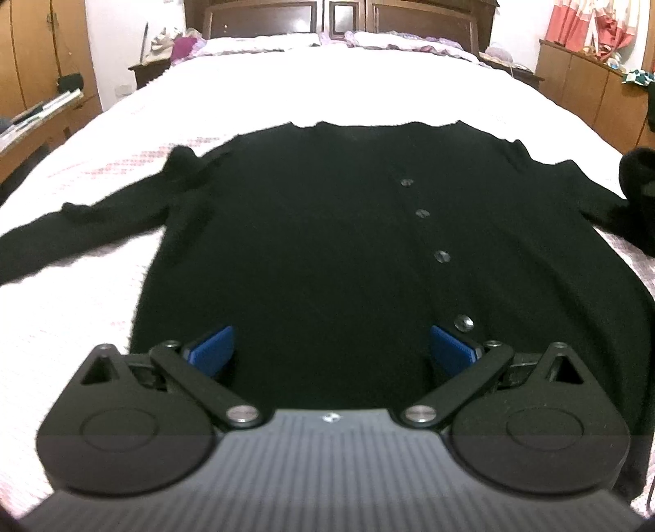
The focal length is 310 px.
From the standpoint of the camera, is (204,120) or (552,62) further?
(552,62)

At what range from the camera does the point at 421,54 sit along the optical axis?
1.175 meters

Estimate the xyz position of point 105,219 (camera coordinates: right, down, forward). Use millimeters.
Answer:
(-233, -37, 252)

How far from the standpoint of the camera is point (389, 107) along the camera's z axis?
46.0 centimetres

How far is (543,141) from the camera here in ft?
1.427

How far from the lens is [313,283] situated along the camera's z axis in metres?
0.200

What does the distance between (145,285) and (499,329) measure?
0.239 metres

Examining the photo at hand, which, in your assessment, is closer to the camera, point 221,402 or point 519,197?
point 221,402

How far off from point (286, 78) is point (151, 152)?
1.601 ft

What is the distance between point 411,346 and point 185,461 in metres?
0.145

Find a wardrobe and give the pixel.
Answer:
(45, 53)

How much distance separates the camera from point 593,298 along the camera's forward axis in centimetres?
18.9

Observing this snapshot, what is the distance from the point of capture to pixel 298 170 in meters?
0.310

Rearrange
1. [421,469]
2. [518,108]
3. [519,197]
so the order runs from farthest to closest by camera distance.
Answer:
[518,108], [519,197], [421,469]

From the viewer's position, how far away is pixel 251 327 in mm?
174

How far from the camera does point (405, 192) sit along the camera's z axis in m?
0.285

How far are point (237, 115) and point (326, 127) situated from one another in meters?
0.140

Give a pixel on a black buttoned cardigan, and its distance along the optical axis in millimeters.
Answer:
[328,229], 241 millimeters

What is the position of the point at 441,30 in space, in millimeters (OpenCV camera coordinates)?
(725, -1481, 1511)
